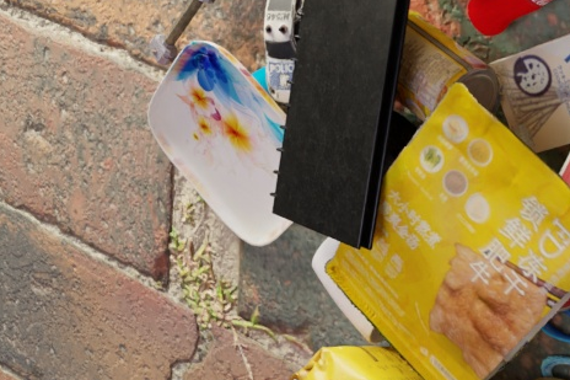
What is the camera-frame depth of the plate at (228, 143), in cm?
108.0
